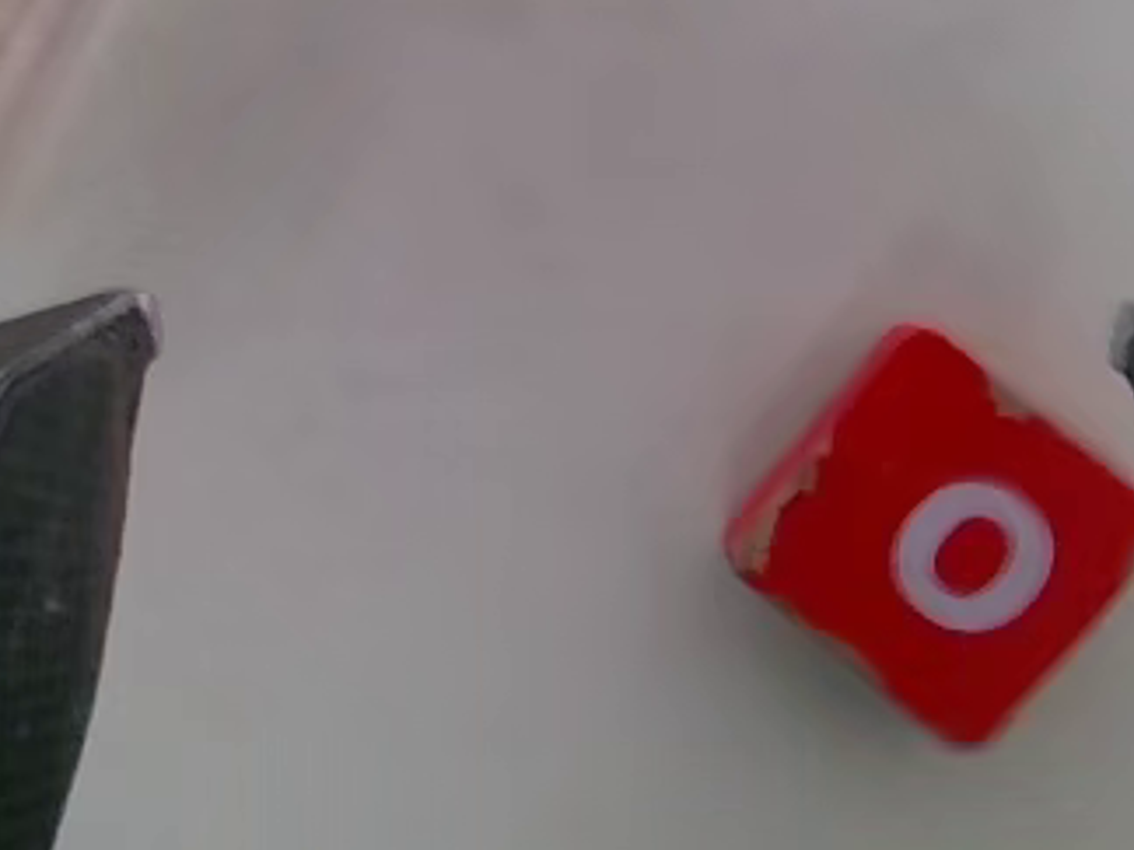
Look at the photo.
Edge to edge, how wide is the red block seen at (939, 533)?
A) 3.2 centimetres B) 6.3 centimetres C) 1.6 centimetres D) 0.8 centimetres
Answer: A)
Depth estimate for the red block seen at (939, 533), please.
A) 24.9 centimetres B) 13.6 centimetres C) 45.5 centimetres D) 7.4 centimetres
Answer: B)
